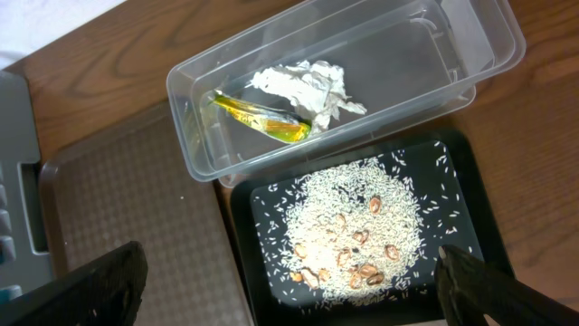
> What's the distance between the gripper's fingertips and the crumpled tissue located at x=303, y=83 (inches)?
11 inches
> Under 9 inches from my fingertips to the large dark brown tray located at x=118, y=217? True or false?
false
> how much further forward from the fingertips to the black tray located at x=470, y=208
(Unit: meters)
0.20 meters
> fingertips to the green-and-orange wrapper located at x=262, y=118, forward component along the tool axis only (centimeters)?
28 centimeters
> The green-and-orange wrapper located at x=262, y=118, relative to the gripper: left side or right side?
left
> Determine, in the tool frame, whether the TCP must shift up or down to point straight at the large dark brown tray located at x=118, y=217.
down
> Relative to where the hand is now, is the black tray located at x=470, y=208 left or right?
right
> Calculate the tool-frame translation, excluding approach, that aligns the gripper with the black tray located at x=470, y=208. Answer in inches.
8 inches to the right, 4 inches down
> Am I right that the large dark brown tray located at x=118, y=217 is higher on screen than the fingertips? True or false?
true
